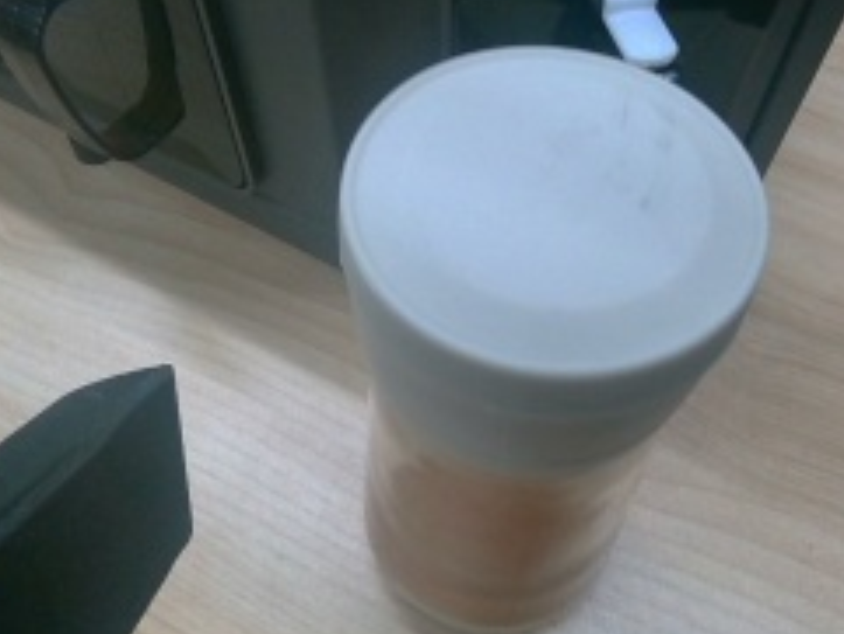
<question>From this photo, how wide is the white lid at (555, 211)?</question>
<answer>4.8cm</answer>
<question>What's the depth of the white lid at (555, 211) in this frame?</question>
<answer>9.1cm</answer>
